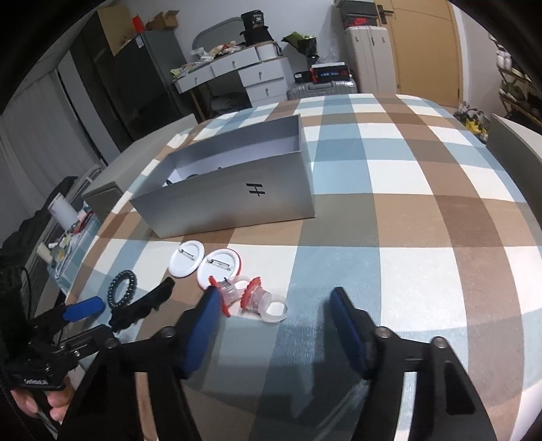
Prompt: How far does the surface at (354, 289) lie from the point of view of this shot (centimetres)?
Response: 12.7

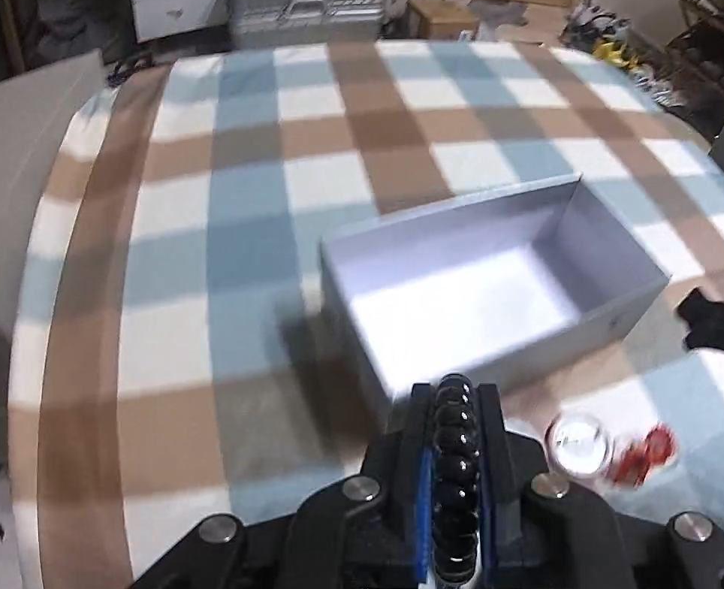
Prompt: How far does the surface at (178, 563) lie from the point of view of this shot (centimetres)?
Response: 6.2

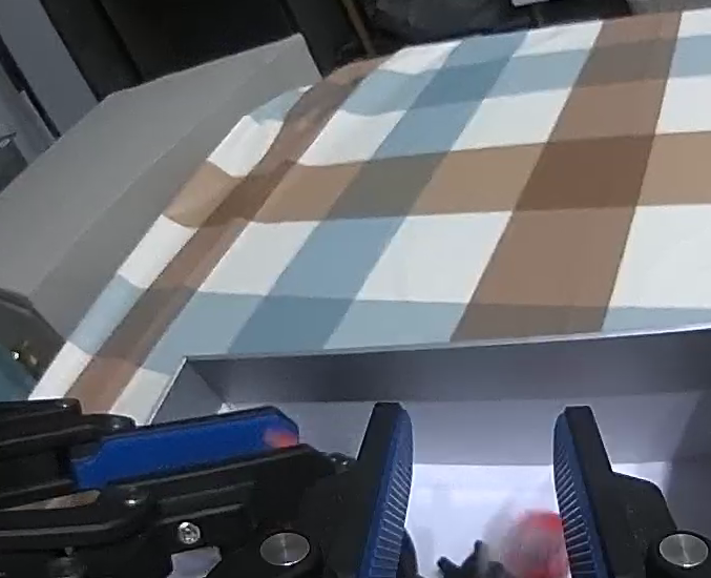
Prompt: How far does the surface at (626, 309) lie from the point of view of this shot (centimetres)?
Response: 23.3

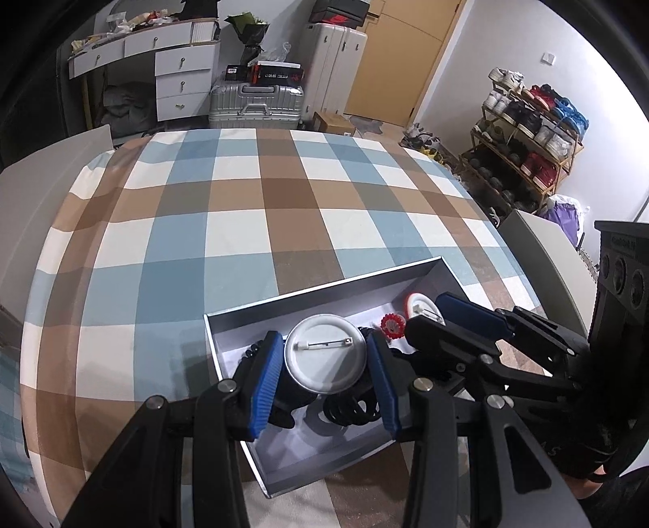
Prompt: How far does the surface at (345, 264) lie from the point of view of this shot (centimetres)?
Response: 24.5

